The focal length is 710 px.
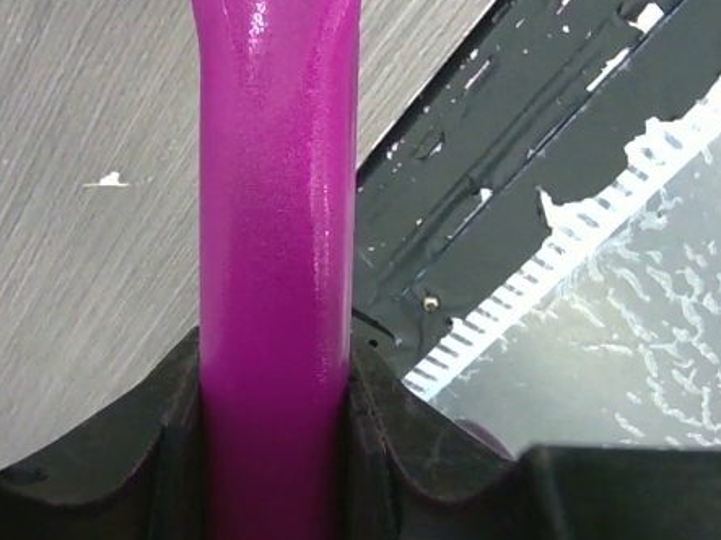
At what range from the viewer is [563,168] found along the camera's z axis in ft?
1.20

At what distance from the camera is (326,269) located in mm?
101

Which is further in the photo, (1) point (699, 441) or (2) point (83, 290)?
(1) point (699, 441)

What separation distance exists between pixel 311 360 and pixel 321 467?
0.02 m

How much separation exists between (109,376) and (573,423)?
0.977ft

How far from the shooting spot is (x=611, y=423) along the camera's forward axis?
1.564ft

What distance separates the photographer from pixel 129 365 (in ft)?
1.37

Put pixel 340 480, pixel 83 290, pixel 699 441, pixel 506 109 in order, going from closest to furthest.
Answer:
pixel 340 480 < pixel 506 109 < pixel 83 290 < pixel 699 441

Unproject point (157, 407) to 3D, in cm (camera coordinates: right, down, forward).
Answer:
(-2.8, 1.9, 9.3)

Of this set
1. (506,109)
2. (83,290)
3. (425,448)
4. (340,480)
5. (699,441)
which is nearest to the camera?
(425,448)

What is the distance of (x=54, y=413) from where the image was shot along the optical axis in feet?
1.43

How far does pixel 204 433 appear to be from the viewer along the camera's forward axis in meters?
0.10

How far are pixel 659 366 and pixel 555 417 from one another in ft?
0.23

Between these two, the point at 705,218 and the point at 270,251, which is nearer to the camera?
the point at 270,251

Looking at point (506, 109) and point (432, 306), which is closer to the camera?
point (506, 109)

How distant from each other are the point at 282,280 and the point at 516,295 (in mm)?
324

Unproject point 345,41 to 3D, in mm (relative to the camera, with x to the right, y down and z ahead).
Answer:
(-2, -32, 98)

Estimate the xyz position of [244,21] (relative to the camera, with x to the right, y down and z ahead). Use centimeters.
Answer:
(-1.6, -3.4, 9.4)

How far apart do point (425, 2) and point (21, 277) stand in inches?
10.15

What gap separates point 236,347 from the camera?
10.1 centimetres

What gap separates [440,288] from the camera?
402 mm

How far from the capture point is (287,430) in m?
0.10

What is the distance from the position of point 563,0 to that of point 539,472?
32.2cm
